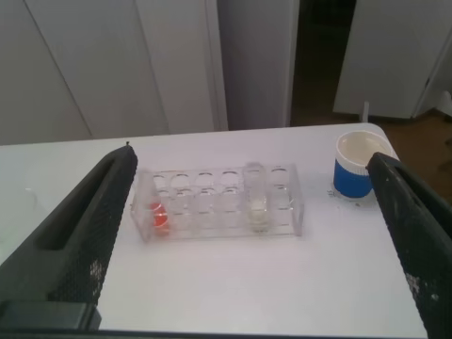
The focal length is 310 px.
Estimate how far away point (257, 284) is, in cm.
40.5
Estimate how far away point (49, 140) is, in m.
1.495
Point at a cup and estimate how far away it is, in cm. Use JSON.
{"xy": [359, 144], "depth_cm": 45.2}
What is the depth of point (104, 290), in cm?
41.5
